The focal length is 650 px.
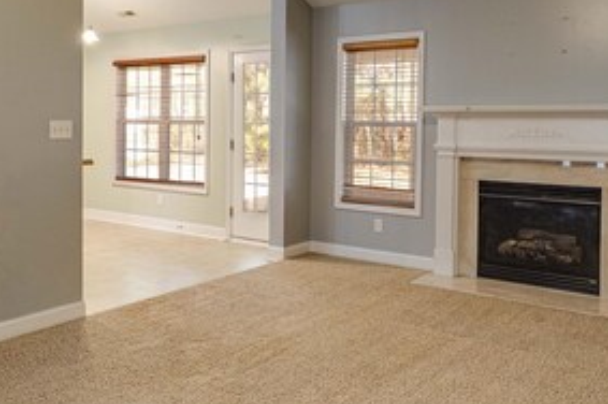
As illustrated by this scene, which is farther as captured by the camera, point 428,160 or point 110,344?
point 428,160

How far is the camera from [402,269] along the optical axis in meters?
5.97

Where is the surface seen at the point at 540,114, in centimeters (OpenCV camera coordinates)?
(184, -70, 517)

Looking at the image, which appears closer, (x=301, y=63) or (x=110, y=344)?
(x=110, y=344)

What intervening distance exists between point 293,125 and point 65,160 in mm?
2658

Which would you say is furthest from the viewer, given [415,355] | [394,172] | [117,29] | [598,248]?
[117,29]

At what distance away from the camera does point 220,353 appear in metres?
3.75

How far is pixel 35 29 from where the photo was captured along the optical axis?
3784 mm

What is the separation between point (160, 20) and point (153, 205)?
2281 mm

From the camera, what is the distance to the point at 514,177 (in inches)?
212

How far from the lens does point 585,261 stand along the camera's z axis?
5209 millimetres

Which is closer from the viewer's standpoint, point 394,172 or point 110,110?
point 394,172

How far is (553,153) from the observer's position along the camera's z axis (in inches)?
203

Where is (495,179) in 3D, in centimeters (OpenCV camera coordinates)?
(157, -21, 549)

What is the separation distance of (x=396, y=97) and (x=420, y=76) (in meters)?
0.31

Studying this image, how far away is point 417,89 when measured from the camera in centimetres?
590

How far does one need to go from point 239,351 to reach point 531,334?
1.86 meters

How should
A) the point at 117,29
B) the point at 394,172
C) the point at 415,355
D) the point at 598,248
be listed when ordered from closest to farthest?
the point at 415,355 → the point at 598,248 → the point at 394,172 → the point at 117,29

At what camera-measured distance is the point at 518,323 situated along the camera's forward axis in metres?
4.50

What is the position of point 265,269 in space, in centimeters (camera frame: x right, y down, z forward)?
(-36, 59, 586)

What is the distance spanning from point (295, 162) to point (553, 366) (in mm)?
3227

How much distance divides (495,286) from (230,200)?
310 centimetres

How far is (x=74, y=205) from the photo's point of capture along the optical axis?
13.7 ft
